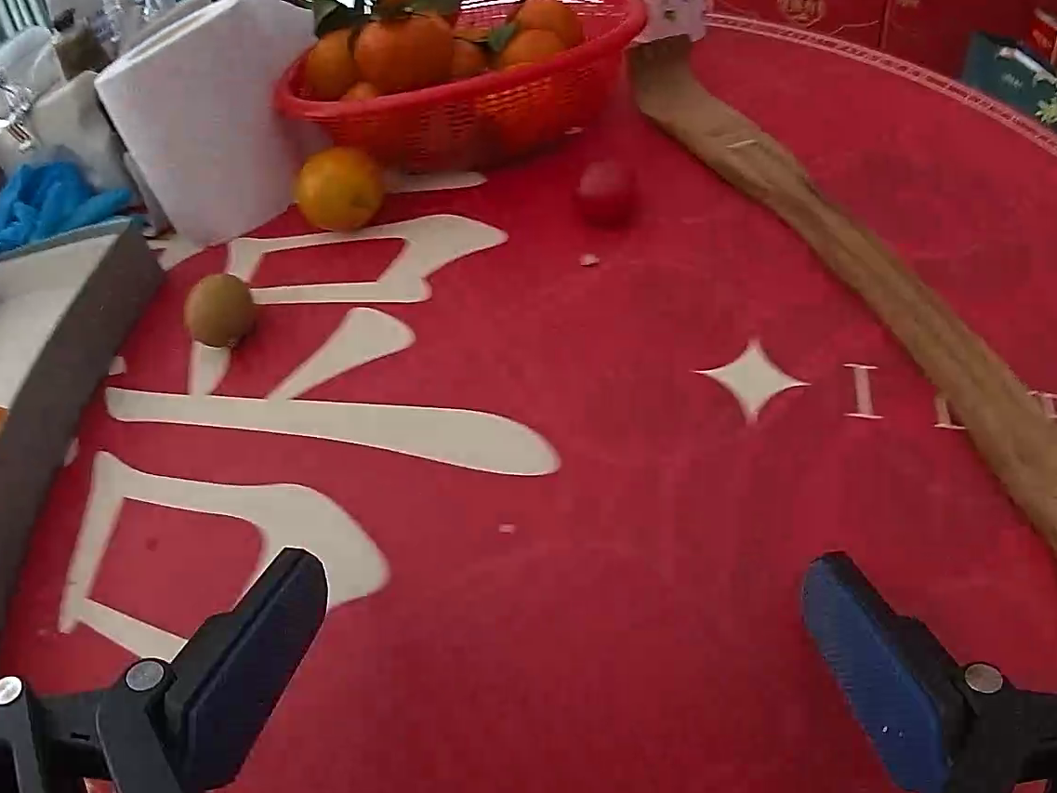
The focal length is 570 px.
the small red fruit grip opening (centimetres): 2.0
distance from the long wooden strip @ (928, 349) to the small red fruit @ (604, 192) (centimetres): 11.3
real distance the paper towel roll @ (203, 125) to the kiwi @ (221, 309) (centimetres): 8.8
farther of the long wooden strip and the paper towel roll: paper towel roll
